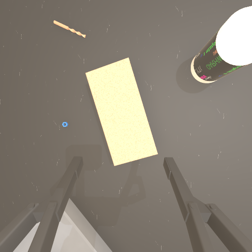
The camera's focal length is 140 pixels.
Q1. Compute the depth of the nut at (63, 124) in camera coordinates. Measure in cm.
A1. around 30.2 cm

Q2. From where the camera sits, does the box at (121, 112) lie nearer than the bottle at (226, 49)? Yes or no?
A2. no

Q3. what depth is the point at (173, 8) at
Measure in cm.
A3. around 27.1 cm

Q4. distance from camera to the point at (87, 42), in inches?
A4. around 11.4 in

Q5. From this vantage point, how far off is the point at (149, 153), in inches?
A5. around 9.5 in

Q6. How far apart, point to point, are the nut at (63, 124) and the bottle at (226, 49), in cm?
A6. around 30.1 cm

